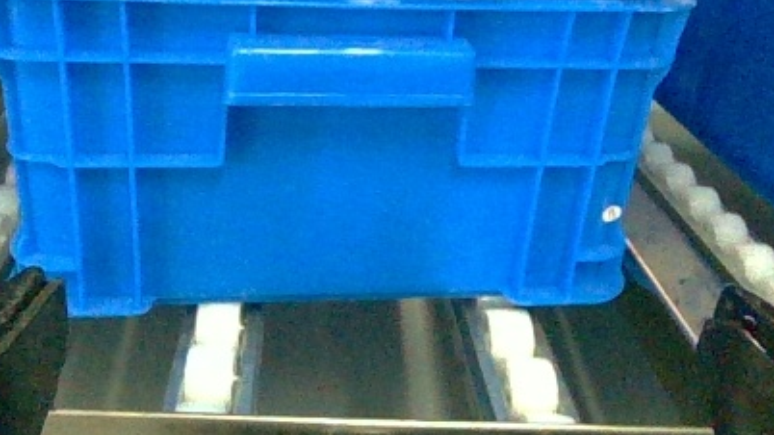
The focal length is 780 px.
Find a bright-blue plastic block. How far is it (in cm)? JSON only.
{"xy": [282, 89], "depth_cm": 31.5}
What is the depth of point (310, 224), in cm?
36.5
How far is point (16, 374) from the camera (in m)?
0.090
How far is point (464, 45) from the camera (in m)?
0.322
